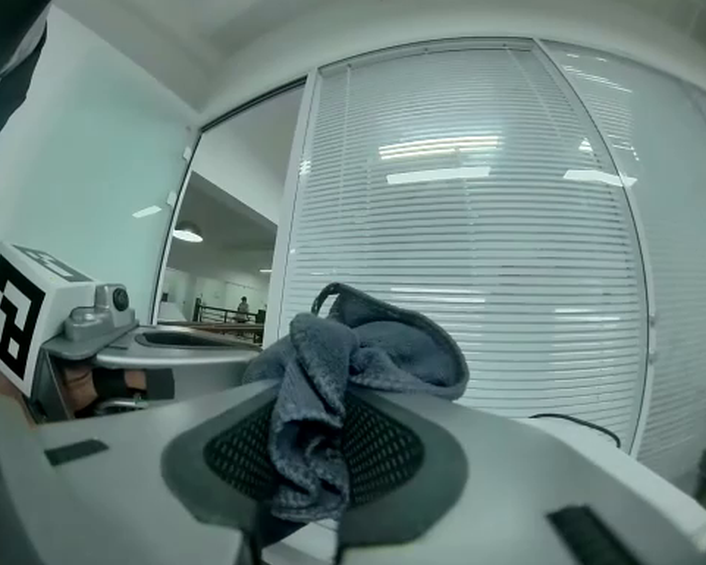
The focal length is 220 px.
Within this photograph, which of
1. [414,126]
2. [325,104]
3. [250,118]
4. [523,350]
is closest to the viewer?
[523,350]

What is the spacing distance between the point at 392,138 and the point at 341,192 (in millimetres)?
265

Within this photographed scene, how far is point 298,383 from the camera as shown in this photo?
0.294 ft

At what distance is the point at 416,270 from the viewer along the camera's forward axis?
0.573 metres

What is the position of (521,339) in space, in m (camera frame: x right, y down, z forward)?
(0.397, 0.133, 0.459)

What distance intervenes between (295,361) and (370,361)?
0.034m

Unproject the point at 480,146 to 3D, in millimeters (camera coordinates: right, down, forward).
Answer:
(406, -413, 585)

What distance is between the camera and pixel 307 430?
90 mm

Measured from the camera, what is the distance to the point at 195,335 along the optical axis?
168 millimetres

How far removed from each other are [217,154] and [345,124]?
51.17 inches

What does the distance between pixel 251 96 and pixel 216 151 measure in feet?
2.097

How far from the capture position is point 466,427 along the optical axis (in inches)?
2.51

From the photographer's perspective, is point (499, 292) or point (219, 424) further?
point (499, 292)

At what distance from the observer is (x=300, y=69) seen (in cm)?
85.9

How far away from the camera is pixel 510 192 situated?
536mm

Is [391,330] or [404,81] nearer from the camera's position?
[391,330]

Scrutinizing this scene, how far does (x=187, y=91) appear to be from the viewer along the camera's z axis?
3.035ft

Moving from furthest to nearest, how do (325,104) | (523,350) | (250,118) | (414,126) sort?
1. (250,118)
2. (325,104)
3. (414,126)
4. (523,350)

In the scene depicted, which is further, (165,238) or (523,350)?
(165,238)

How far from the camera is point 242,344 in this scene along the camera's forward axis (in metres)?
0.186

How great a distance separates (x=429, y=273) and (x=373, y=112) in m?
0.649

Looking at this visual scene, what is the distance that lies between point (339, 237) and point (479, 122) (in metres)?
0.610

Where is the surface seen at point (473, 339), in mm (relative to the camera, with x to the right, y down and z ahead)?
(285, 134, 495)
